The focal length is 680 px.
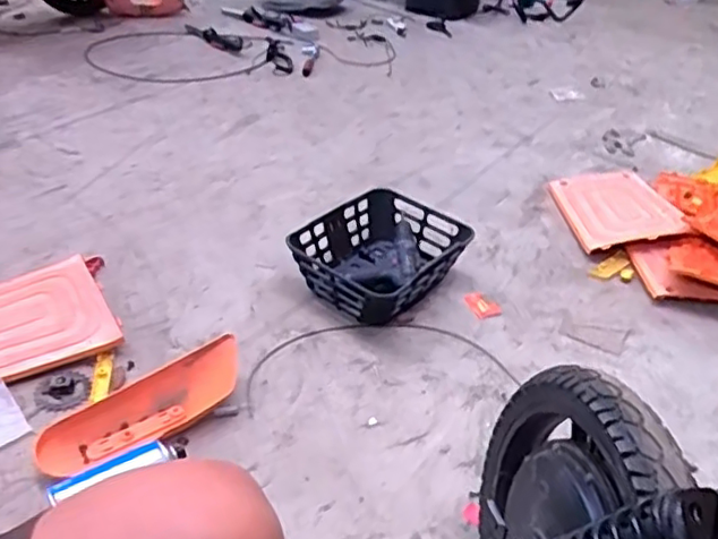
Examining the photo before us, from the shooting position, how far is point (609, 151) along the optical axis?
7.307 feet

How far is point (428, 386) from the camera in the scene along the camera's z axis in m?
1.236

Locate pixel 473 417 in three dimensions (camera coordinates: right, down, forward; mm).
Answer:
(200, 257, 1174)

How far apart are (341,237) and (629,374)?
0.666m

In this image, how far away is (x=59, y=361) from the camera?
3.800 ft

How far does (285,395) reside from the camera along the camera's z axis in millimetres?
1178

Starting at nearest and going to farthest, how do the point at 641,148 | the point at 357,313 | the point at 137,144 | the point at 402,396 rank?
the point at 402,396 < the point at 357,313 < the point at 137,144 < the point at 641,148

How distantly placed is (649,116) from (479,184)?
1.061 meters

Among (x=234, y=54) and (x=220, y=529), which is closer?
(x=220, y=529)

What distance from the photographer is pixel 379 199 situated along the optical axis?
63.25 inches

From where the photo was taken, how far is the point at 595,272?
1.612 meters

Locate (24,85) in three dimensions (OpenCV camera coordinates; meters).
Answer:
(-0.992, -0.546, 2.004)

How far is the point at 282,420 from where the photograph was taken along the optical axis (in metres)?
1.127

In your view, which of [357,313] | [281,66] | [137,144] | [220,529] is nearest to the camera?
[220,529]

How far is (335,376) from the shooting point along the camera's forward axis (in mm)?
1240

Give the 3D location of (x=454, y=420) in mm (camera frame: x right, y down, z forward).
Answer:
(165, 261, 1168)

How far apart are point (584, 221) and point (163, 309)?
1.086 m

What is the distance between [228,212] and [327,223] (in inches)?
11.92

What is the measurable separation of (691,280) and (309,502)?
102.0 centimetres

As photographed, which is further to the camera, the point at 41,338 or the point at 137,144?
the point at 137,144

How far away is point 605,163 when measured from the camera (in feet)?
7.114

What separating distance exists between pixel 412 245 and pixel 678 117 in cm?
164.4

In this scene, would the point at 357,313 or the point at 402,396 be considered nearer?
the point at 402,396
